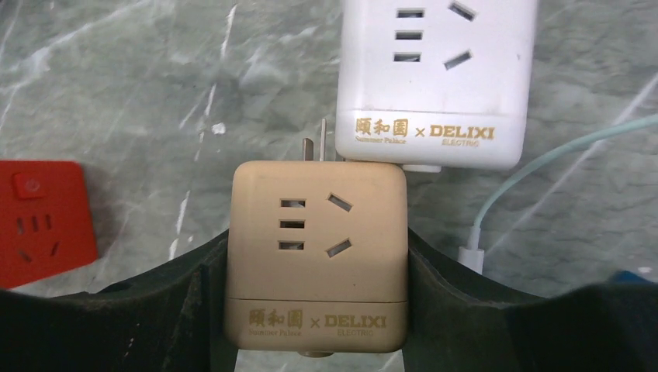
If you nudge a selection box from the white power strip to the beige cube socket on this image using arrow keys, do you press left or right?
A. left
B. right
A.

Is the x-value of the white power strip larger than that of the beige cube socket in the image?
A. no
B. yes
B.

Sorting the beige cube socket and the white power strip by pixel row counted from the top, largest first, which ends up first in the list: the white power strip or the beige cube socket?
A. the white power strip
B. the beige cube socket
B.

